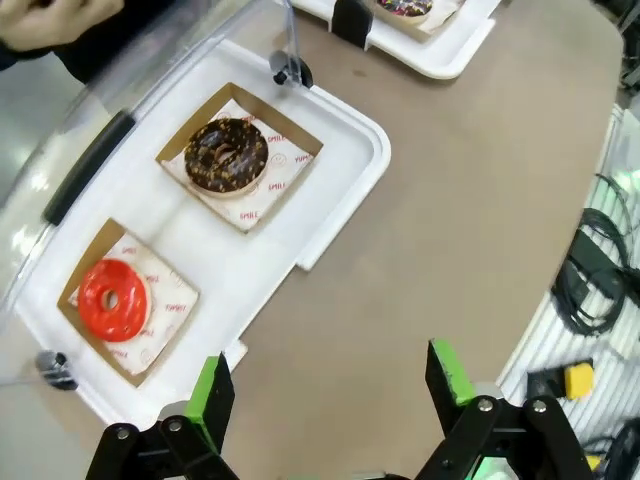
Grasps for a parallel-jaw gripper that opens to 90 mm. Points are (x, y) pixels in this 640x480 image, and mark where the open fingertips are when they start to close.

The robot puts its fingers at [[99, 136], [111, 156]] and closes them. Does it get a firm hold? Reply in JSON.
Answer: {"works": true}

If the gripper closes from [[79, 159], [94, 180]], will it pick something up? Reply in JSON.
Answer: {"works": true}

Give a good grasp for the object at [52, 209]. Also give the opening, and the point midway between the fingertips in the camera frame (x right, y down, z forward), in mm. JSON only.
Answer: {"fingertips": [[79, 145], [101, 191]], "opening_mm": 59, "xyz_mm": [-148, -51, 197]}

